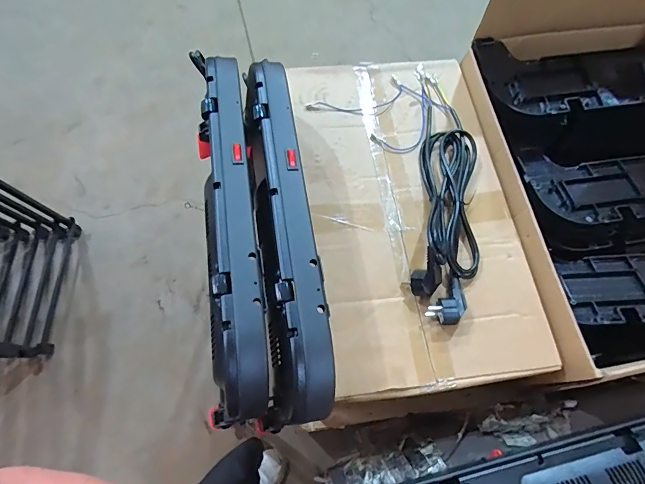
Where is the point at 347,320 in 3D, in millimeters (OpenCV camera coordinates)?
(34, 104, 521)

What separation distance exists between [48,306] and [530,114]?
5.303 feet

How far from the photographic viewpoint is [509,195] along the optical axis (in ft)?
1.964

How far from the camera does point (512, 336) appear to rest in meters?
0.519

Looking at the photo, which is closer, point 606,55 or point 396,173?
point 396,173

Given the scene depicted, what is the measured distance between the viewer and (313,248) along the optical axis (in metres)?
0.422

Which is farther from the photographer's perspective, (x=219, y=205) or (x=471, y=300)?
(x=471, y=300)

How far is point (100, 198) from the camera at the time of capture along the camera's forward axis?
64.20 inches

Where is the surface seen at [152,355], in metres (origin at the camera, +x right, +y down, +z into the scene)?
(-0.600, 0.401, 1.379)

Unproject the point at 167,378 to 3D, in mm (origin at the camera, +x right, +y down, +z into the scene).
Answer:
(-542, 476, 1361)

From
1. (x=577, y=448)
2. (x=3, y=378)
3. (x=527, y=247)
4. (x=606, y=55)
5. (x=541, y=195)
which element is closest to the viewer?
(x=577, y=448)

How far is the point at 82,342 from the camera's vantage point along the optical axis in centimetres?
136.3

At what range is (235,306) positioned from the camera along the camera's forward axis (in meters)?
0.391

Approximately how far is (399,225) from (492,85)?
0.303 m

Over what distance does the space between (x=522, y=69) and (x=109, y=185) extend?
5.284 feet

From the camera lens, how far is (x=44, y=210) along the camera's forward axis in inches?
55.47

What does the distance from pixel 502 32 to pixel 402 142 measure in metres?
0.288

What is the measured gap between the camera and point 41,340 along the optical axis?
1.350 meters

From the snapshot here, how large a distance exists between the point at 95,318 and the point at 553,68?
4.999ft

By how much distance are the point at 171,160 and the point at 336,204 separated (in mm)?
1365

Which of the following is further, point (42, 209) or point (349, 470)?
point (42, 209)

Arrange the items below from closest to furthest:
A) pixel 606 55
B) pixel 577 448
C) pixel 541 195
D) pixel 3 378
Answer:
pixel 577 448, pixel 541 195, pixel 606 55, pixel 3 378

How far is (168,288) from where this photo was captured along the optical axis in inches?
57.45
